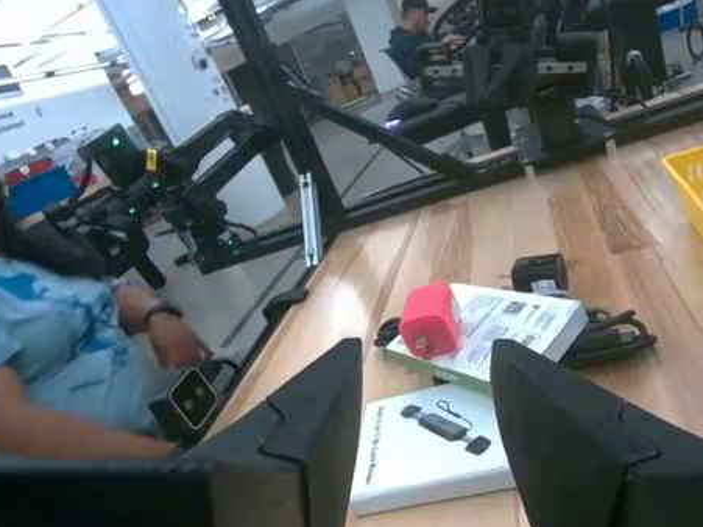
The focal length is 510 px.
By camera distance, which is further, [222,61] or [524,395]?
[222,61]

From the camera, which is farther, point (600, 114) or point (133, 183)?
point (133, 183)

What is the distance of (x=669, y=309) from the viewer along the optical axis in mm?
342

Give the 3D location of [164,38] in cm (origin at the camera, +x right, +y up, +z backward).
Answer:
(-125.6, 151.9, -349.9)

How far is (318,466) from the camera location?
65 millimetres

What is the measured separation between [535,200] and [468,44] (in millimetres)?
202

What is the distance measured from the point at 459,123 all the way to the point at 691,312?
0.783 metres

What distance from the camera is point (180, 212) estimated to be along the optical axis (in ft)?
2.880

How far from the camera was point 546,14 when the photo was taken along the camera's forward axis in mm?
511

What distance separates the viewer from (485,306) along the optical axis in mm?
365

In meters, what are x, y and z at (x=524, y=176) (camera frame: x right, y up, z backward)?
(0.243, 0.121, -0.697)

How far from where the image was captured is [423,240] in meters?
0.641

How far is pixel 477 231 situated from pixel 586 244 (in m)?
0.152

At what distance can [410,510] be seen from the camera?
0.940 feet

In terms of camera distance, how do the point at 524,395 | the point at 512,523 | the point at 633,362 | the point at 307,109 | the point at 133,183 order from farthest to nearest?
the point at 133,183 → the point at 307,109 → the point at 633,362 → the point at 512,523 → the point at 524,395

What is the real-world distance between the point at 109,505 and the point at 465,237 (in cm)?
58.3

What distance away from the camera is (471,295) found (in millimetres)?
386

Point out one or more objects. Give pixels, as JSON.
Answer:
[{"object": "person", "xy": [7, 345]}]
